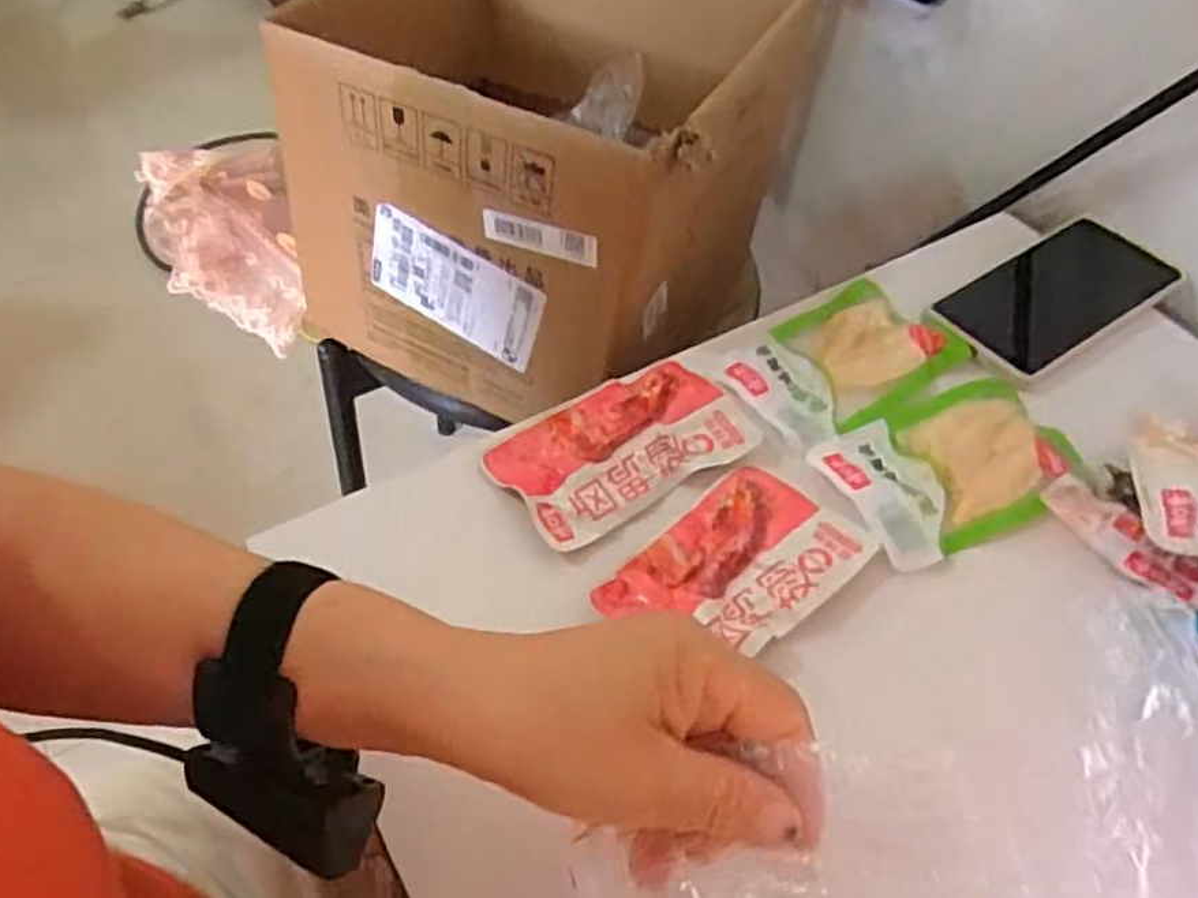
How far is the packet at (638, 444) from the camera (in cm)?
46.8
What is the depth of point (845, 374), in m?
0.51
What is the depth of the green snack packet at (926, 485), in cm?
46.1
